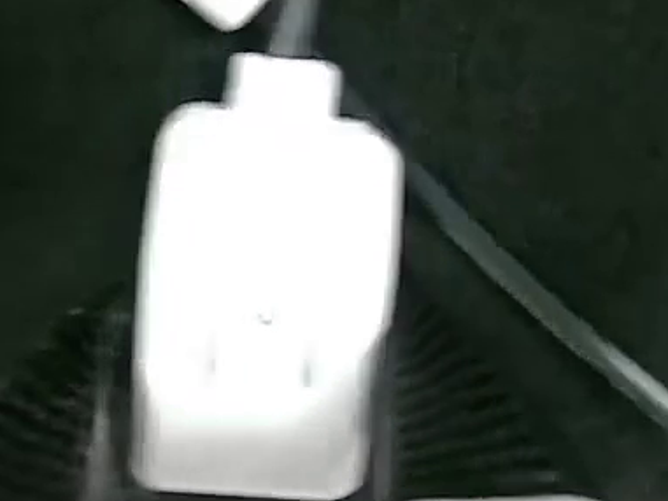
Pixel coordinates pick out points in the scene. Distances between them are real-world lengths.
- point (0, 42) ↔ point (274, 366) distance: 5.7 centimeters
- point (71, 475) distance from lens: 8.8 centimeters
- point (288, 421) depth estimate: 11.0 centimeters
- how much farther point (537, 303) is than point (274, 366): 2.4 centimeters
